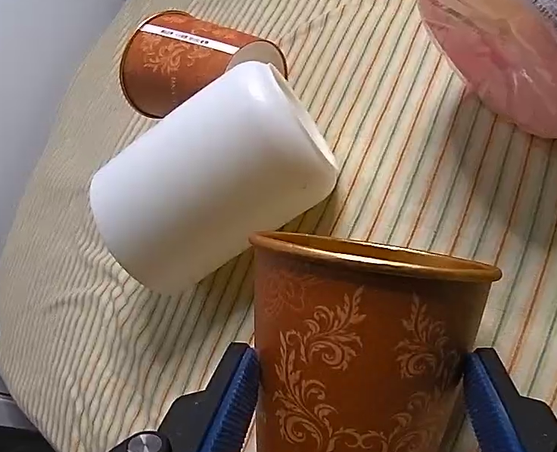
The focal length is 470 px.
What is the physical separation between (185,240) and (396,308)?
0.11 metres

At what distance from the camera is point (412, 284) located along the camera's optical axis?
95 millimetres

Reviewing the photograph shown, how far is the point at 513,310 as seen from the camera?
0.14 meters

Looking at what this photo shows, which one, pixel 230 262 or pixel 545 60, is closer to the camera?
pixel 545 60

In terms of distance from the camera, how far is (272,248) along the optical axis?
4.27 inches

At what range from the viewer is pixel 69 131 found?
418 mm

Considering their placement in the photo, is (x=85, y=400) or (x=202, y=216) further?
(x=85, y=400)

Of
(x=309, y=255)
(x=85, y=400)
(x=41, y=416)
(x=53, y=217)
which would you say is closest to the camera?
(x=309, y=255)

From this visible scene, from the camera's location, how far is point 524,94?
0.14m

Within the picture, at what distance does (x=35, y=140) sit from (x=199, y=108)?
40.3 cm

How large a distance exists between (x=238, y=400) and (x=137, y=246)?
103 millimetres

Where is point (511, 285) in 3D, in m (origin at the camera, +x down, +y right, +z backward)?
(0.021, 0.082, -0.149)

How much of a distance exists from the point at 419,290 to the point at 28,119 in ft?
1.69

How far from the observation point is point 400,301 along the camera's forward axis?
0.311 ft

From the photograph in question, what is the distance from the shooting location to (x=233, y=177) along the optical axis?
17.3cm

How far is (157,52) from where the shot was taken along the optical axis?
0.24m

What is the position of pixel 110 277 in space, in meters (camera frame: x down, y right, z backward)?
(0.032, -0.109, -0.286)

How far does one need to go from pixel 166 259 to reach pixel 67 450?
18.0 cm

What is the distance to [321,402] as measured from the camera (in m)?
0.10

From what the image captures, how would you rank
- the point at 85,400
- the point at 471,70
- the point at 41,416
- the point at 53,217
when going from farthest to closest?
the point at 53,217, the point at 41,416, the point at 85,400, the point at 471,70

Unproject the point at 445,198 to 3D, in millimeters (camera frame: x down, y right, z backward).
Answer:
(-11, 66, -178)

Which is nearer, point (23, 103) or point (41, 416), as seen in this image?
point (41, 416)
